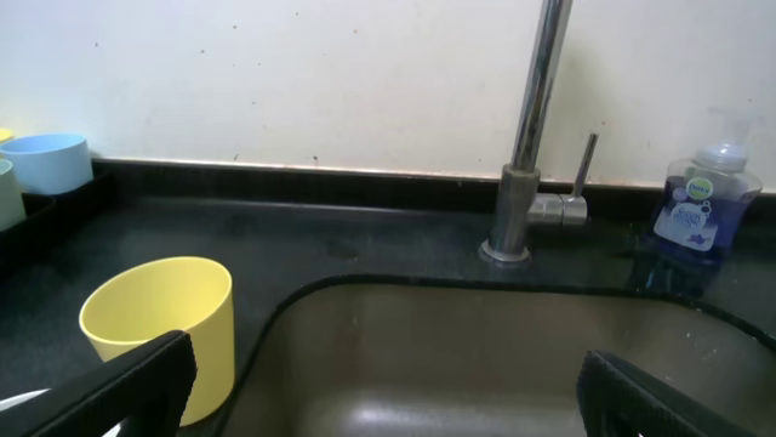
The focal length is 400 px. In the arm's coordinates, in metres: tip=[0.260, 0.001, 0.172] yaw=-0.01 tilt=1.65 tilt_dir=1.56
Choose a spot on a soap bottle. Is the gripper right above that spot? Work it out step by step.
Soap bottle: pixel (709, 193)
Where the gripper would land: below the picture
Offset right in the picture: about 0.296 m
Offset up in the picture: about 0.297 m
Picture right, in the arm's axes = (cos(yaw), sin(yaw)) = (cos(-0.01), sin(-0.01)) = (1.000, -0.010)
Picture up, in the arm's axes = (-sin(yaw), cos(yaw)) = (0.010, 1.000)
Move = offset right * picture right + offset up * picture up = 0.296 * (1.000, -0.010) + 0.297 * (0.010, 1.000) = (0.299, 0.294) m
Target = tip + move = (0.260, 0.001) + (0.299, 0.294) = (0.559, 0.295) m
Distance to move = sqrt(0.299^2 + 0.294^2) = 0.419 m
Lined up (within 0.02 m)? 0.419 >= 0.02, so no
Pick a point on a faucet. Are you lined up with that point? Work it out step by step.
Faucet: pixel (524, 206)
Where the gripper would land: below the picture
Offset right in the picture: about 0.110 m
Offset up in the picture: about 0.268 m
Picture right, in the arm's axes = (cos(yaw), sin(yaw)) = (cos(-0.01), sin(-0.01)) = (1.000, -0.010)
Picture up, in the arm's axes = (-sin(yaw), cos(yaw)) = (0.010, 1.000)
Move = offset right * picture right + offset up * picture up = 0.110 * (1.000, -0.010) + 0.268 * (0.010, 1.000) = (0.113, 0.267) m
Target = tip + move = (0.260, 0.001) + (0.113, 0.267) = (0.373, 0.268) m
Distance to move = sqrt(0.113^2 + 0.267^2) = 0.290 m
Lined up (within 0.02 m)? 0.290 >= 0.02, so no
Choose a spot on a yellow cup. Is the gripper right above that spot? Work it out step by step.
Yellow cup: pixel (171, 295)
Where the gripper would land: below the picture
Offset right in the picture: about -0.148 m
Offset up in the picture: about 0.117 m
Picture right, in the arm's axes = (cos(yaw), sin(yaw)) = (cos(-0.01), sin(-0.01)) = (1.000, -0.010)
Picture up, in the arm's axes = (-sin(yaw), cos(yaw)) = (0.010, 1.000)
Move = offset right * picture right + offset up * picture up = -0.148 * (1.000, -0.010) + 0.117 * (0.010, 1.000) = (-0.147, 0.118) m
Target = tip + move = (0.260, 0.001) + (-0.147, 0.118) = (0.113, 0.119) m
Distance to move = sqrt((-0.147)^2 + 0.118^2) = 0.189 m
Lined up (within 0.02 m)? 0.189 >= 0.02, so no
